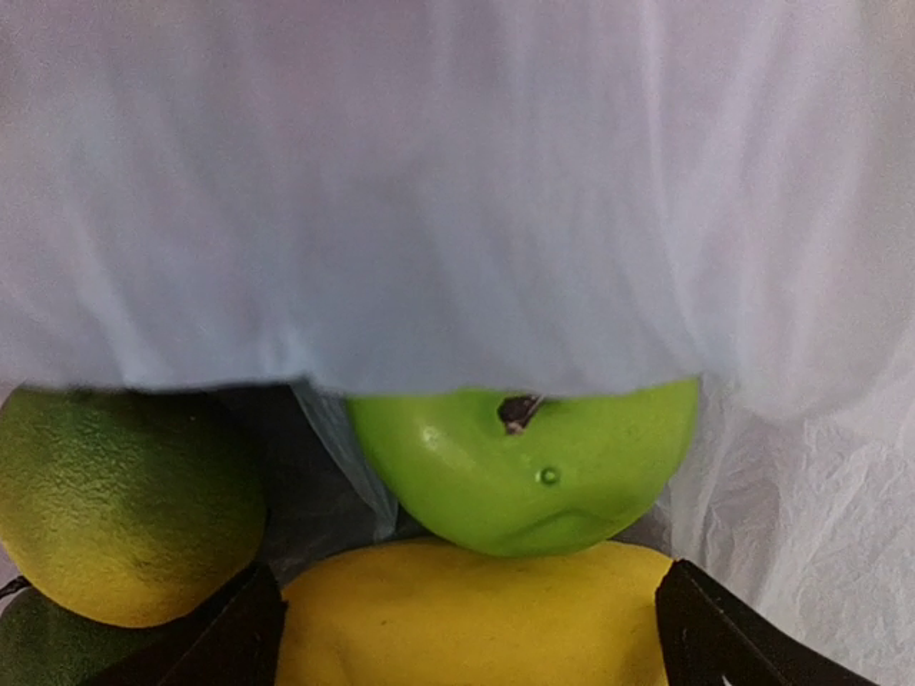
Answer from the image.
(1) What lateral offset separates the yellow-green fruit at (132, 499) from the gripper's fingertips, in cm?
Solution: Something like 7.3cm left.
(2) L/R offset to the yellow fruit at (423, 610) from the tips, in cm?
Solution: 1.0cm left, approximately.
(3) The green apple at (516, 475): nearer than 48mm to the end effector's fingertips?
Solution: Yes
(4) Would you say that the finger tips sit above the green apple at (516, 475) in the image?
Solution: No.
